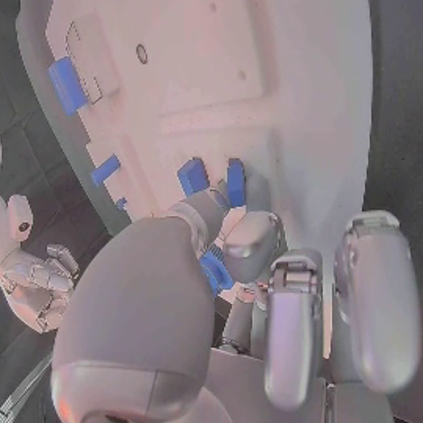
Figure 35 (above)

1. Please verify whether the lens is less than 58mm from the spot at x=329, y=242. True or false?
false
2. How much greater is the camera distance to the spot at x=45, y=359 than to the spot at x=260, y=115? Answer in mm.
784mm
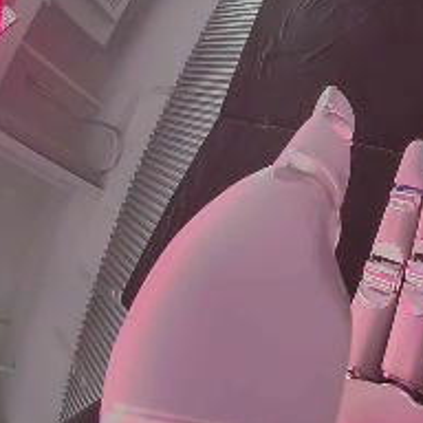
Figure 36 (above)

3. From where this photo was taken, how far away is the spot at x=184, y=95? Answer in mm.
1449mm
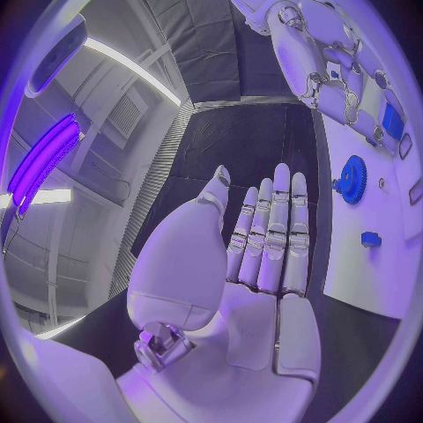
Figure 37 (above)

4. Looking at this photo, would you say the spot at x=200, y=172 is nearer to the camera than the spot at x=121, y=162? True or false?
true
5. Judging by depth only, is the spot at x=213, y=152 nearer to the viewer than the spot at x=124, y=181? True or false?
true
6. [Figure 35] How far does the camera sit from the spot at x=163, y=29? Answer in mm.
112mm
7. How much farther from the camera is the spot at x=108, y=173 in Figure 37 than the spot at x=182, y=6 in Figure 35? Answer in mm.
1320mm
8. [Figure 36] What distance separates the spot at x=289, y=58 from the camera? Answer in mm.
1023mm
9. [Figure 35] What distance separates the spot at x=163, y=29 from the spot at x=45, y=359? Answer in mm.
1455mm
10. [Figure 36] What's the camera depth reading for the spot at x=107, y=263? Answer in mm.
1496mm
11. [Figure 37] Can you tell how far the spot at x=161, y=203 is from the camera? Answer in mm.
1015mm
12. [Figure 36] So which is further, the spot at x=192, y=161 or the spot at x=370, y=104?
the spot at x=192, y=161
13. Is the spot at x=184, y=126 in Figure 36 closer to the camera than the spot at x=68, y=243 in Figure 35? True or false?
false
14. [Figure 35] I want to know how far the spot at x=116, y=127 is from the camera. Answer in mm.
237mm
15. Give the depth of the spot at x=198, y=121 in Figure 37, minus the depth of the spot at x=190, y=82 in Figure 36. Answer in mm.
-274mm
